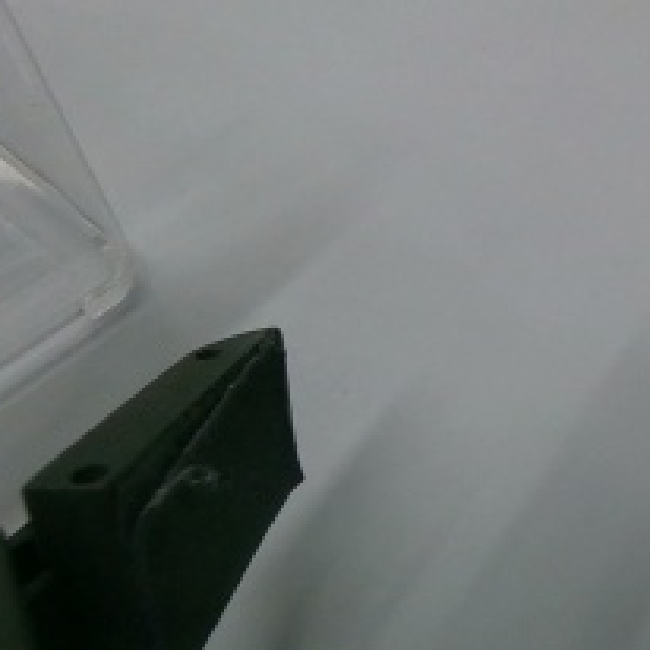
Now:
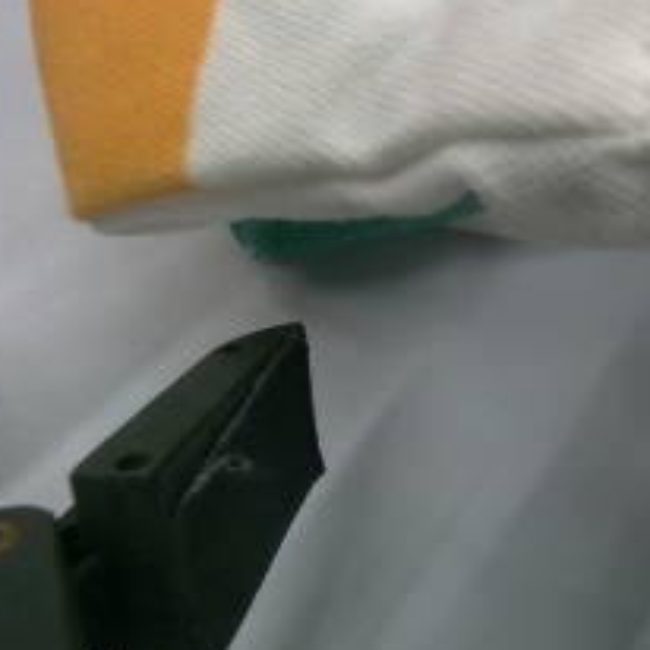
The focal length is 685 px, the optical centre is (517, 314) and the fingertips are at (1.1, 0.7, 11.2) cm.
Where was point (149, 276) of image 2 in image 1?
[275, 212]
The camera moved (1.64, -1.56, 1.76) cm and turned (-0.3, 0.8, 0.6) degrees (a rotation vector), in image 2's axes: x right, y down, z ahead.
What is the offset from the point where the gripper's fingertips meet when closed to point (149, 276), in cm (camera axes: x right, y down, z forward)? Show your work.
In image 1: (275, 212)
Lens distortion: small
Without the rotation = (275, 212) rotated by (0.3, -0.8, -0.6) degrees = (263, 210)
Disparity in x = 263 - 149 = 114 px
Pixels from centre = 263 - 517 = -254 px
Depth = (focal length * move right - pixels from centre * move ahead) / disparity = (685 * 1.64 - (-254) * 1.76) / 114 = (1123.4 - (-447.04)) / 114 = 1570.44 / 114 = 13.8 cm
Right of the camera = (x - centre x) * depth / focal length = (149 - 517) * 13.8 / 685 = -7.4 cm
Down from the camera = (y - centre y) * depth / focal length = (276 - 314) * 13.8 / 685 = -0.8 cm
From the fingertips = (right, down, depth) - fingertips = (-7.4, -0.8, 13.8) - (1.1, 0.7, 11.2) = (-8.5, -1.5, 2.6) cm
Between the fingers? no
